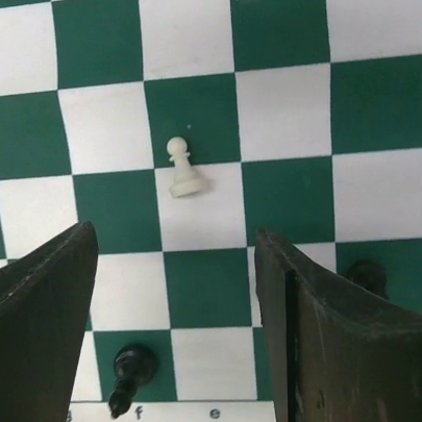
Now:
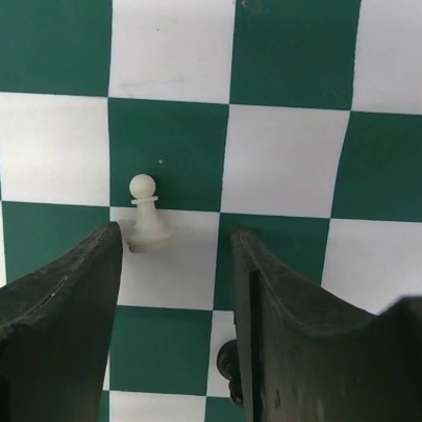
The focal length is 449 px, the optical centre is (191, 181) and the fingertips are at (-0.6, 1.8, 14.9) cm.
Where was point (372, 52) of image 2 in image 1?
[340, 16]
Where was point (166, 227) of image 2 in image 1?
[200, 177]
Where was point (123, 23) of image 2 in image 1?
[148, 25]
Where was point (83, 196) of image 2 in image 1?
[133, 162]
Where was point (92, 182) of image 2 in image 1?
[138, 150]
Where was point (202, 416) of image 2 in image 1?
[251, 346]
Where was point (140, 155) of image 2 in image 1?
[172, 123]
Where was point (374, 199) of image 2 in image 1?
[365, 134]
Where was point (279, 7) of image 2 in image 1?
out of view
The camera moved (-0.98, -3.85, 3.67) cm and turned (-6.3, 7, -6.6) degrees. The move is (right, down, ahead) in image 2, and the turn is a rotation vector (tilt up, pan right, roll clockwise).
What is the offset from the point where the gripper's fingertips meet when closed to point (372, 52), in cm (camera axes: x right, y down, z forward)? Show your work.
Same point in image 1: (340, 16)
Lens distortion: small
Corrected for the turn = (340, 16) rotated by (6.3, -7, 6.6) degrees = (307, -20)
Shift in y = -20 - 52 = -72 px
Pixels from centre = -20 - 181 = -201 px
Depth = (focal length · move down - pixels from centre · move ahead) / shift = (449 · (-3.85) - (-201) · 3.67) / (-72) = (-1728.65 - (-737.67)) / (-72) = -990.98 / (-72) = 13.8 cm
Right of the camera = (x - centre x) · depth / focal length = (372 - 191) · 13.8 / 449 = 5.6 cm
Down from the camera = (y - centre y) · depth / focal length = (52 - 181) · 13.8 / 449 = -4.0 cm
Offset = (right, down, depth) - fingertips = (5.6, -4.0, 13.8) - (-0.6, 1.8, 14.9) = (6.2, -5.8, -1.1) cm
Between the fingers? no
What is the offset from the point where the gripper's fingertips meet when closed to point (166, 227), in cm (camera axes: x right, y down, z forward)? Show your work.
Same point in image 1: (200, 177)
Lens distortion: small
Corrected for the turn = (200, 177) rotated by (6.3, -7, 6.6) degrees = (148, 125)
Shift in y = 125 - 227 = -102 px
Pixels from centre = 125 - 181 = -56 px
Depth = (focal length · move down - pixels from centre · move ahead) / shift = (449 · (-3.85) - (-56) · 3.67) / (-102) = (-1728.65 - (-205.52)) / (-102) = -1523.13 / (-102) = 14.9 cm
Right of the camera = (x - centre x) · depth / focal length = (166 - 191) · 14.9 / 449 = -0.8 cm
Down from the camera = (y - centre y) · depth / focal length = (227 - 181) · 14.9 / 449 = 1.5 cm
Offset = (right, down, depth) - fingertips = (-0.8, 1.5, 14.9) - (-0.6, 1.8, 14.9) = (-0.2, -0.3, 0.0) cm
Between the fingers? yes
